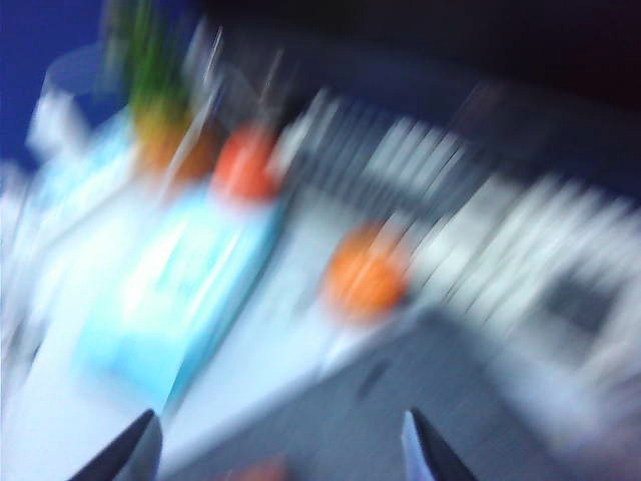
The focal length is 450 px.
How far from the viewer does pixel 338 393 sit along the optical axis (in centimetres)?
37.2

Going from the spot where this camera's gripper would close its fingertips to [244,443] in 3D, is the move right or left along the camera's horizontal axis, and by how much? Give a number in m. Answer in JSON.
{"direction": "left", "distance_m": 0.055}

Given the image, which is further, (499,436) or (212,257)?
(212,257)

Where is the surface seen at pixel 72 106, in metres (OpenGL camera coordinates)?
(-0.353, 0.184, -0.637)

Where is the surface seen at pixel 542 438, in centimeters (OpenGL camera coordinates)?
(15.5, -14.3, -32.7)

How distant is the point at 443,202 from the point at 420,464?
407 millimetres

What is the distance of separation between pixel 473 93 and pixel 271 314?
0.277m

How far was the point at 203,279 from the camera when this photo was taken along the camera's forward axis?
452 millimetres

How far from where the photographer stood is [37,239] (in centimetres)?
54.6

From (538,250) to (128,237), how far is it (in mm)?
463

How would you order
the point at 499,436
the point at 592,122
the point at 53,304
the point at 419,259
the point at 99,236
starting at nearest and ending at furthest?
the point at 592,122 < the point at 499,436 < the point at 419,259 < the point at 53,304 < the point at 99,236

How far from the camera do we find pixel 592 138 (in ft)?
0.990

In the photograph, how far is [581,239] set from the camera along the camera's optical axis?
0.420 m

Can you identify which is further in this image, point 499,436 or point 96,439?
point 96,439

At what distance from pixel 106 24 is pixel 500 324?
630mm

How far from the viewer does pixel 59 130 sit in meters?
0.631

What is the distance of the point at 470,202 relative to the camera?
0.468 metres

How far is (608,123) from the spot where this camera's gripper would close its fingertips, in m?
0.291

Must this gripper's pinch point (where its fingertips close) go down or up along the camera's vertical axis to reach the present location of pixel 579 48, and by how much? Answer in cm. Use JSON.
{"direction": "up", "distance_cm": 15.0}

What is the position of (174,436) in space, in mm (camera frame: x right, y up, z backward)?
(-130, -169, -393)

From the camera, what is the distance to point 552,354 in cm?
37.6

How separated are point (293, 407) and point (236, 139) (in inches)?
11.66

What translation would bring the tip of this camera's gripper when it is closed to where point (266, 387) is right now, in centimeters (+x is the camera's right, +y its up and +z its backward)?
(-4.5, -9.7, -31.8)

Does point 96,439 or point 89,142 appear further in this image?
point 89,142

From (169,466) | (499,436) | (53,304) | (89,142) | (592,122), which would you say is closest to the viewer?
(592,122)

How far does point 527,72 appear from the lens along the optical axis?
299 mm

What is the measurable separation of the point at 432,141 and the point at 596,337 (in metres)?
0.263
